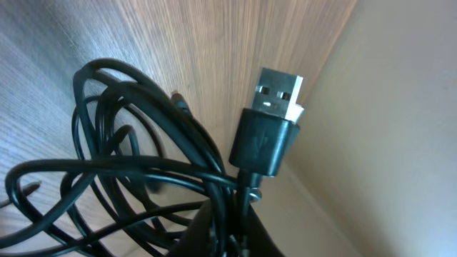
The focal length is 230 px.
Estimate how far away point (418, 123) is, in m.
0.435
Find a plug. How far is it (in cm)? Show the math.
Position in the image: (268, 128)
Opposite edges: (256, 172), (283, 73)
Apparent span = √((283 - 256)² + (172 - 73)²) = 103 px
Physical span ≈ 3.8 cm
Distance from the camera = focal length · physical span / apparent span = 230 · 3.8 / 103 = 8.5 cm
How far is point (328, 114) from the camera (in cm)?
63.0
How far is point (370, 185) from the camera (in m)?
0.634
